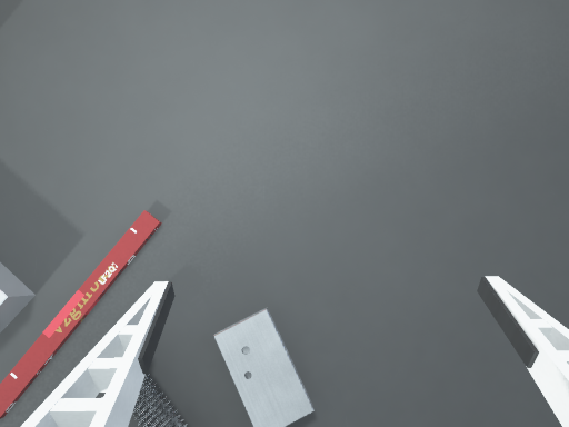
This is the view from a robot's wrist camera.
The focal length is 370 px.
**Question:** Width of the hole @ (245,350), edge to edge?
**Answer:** 0.2 inches.

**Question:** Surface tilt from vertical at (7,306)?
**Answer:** 1°.

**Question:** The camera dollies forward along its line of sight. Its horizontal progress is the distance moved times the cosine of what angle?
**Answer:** 80°.

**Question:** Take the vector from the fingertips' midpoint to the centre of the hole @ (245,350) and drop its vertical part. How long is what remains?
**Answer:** 2.0 inches.

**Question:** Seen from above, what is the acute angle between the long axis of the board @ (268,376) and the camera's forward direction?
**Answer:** 28°.

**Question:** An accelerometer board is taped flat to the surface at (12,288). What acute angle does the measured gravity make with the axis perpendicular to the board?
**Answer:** 90°.

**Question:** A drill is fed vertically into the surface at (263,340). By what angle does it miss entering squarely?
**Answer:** 0°.

